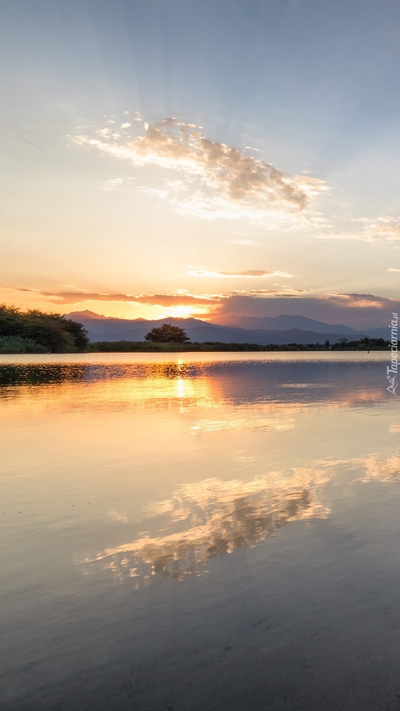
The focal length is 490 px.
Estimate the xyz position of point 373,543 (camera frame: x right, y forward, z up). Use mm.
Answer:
(1979, 5586, -2139)

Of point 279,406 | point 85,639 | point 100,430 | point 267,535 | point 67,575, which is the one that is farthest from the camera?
point 279,406

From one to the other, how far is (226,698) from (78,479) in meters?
6.08

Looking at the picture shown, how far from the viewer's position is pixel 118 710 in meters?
3.09

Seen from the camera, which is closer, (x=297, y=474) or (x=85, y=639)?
(x=85, y=639)

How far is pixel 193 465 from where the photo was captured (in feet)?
31.9

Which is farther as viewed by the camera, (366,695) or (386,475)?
(386,475)

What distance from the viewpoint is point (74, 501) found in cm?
751

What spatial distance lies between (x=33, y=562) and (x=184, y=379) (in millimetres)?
29099

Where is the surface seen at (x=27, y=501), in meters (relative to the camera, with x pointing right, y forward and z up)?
(-2.66, 7.54, -2.24)

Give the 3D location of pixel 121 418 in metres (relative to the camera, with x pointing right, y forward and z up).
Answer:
(-2.60, 16.23, -2.07)

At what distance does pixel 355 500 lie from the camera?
7281mm

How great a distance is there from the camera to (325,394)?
23.4m

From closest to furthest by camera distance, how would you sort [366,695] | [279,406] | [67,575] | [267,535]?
[366,695] → [67,575] → [267,535] → [279,406]

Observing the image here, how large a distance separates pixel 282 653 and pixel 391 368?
47.3 meters

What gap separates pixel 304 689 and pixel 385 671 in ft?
2.02

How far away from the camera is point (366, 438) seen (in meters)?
12.3

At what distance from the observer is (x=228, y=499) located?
744 cm

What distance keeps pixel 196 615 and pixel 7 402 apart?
1789cm

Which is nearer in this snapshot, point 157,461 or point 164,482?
point 164,482

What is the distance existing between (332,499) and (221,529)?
2.13 m

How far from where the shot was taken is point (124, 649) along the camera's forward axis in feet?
12.1

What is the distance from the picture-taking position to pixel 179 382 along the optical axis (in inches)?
1268
